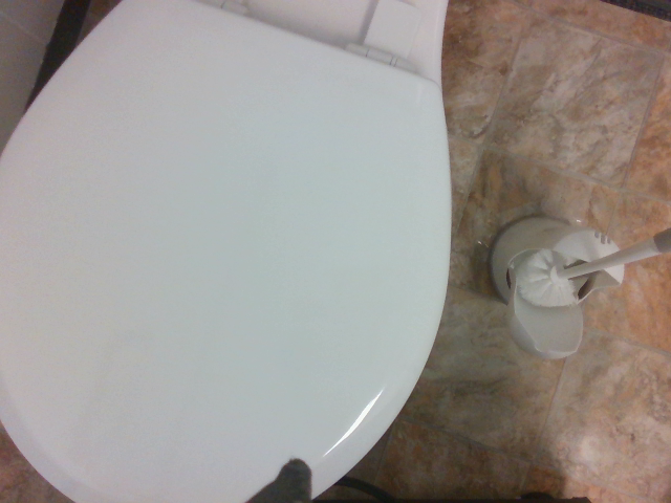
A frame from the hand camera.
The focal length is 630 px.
Would you say the spot at column 615, row 201 or the spot at column 29, row 228 is farther from the camera?
[A] the spot at column 615, row 201
[B] the spot at column 29, row 228
A
Report the point-to-point distance between the spot at column 29, row 228 and the spot at column 24, row 361.
[A] 5 centimeters
[B] 3 centimeters
[C] 9 centimeters
[D] 17 centimeters
C
What's the distance to the spot at column 504, row 202 from the camera position?
[A] 11 centimeters
[B] 86 centimeters
[C] 44 centimeters
[D] 22 centimeters
B
Find the distance between the spot at column 151, row 444 and the camera.
[A] 44 centimeters
[B] 89 centimeters
[C] 63 centimeters
[D] 31 centimeters
A
For this image, determine the depth of the spot at column 242, row 281.
[A] 44 centimeters
[B] 89 centimeters
[C] 22 centimeters
[D] 11 centimeters
A
I'd like the distance from the camera to the spot at column 24, row 361.
[A] 13 centimeters
[B] 24 centimeters
[C] 82 centimeters
[D] 45 centimeters
D
At what distance from the camera does the spot at column 169, row 23 appear?
[A] 15 centimeters
[B] 84 centimeters
[C] 47 centimeters
[D] 26 centimeters
C
